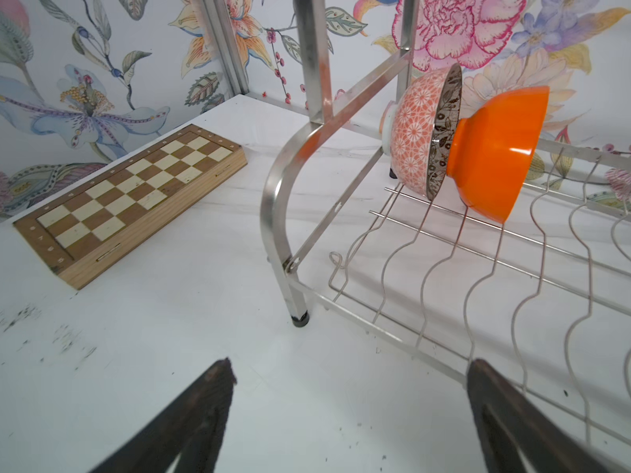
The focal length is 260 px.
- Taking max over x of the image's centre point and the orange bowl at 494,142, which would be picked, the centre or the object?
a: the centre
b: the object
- b: the object
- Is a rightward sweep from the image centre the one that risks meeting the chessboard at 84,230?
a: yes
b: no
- b: no
